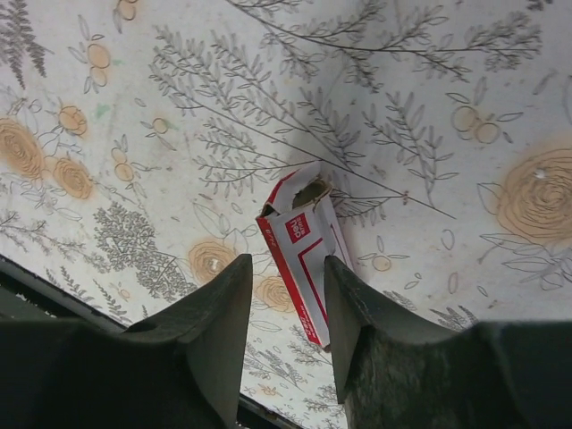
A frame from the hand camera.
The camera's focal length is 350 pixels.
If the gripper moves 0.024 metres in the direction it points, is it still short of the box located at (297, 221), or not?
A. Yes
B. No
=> B
